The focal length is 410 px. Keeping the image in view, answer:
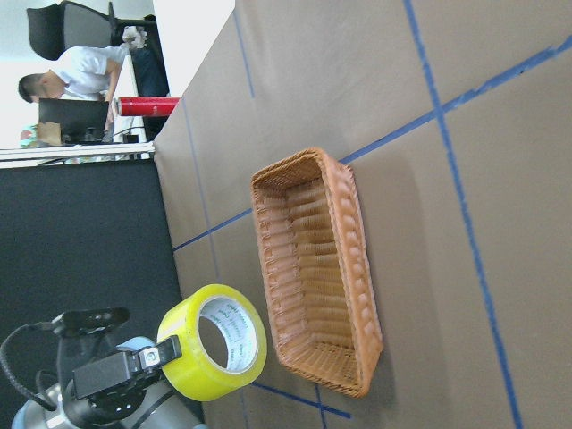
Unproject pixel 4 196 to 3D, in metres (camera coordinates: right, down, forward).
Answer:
(-0.898, -0.054, 1.307)

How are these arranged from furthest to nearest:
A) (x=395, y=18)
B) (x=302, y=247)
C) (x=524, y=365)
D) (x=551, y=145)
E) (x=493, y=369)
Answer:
(x=302, y=247) → (x=395, y=18) → (x=493, y=369) → (x=524, y=365) → (x=551, y=145)

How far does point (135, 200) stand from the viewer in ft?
4.887

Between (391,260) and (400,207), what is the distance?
77 millimetres

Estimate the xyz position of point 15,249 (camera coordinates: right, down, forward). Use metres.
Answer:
(-0.855, 0.115, 1.298)

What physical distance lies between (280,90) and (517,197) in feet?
1.516

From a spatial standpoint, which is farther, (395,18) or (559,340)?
(395,18)

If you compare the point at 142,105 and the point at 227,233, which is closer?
the point at 227,233

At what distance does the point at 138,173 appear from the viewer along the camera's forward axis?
4.955 feet

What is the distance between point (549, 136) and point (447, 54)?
142mm

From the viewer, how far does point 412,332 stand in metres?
0.548

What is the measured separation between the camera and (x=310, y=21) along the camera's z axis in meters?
0.643

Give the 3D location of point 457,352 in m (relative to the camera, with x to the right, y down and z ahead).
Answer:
(0.202, 0.165, 0.490)

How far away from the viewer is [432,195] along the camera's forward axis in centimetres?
49.0

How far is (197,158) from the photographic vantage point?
3.804 feet

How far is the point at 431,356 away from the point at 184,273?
41.22 inches

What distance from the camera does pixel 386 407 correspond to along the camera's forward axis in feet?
2.006

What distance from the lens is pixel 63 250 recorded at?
4.456ft

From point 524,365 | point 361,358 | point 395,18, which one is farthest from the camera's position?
point 361,358

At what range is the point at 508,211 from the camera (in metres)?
0.413

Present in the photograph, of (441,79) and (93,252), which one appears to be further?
(93,252)

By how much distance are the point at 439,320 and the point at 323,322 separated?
0.243 m

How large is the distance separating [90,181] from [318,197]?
41.56 inches
